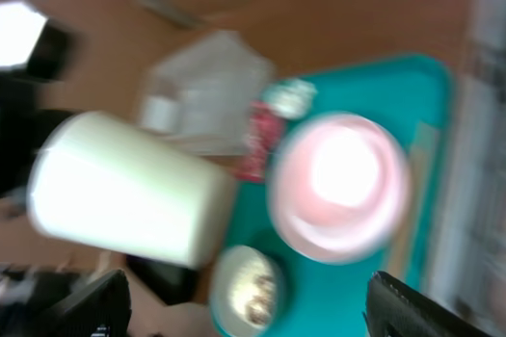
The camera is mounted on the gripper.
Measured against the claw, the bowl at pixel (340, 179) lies right.
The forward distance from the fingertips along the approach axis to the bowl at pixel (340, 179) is 294 millimetres.
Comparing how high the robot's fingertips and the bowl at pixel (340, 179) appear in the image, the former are lower.
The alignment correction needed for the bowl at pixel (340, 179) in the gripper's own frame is 120 millimetres right and 106 millimetres down.
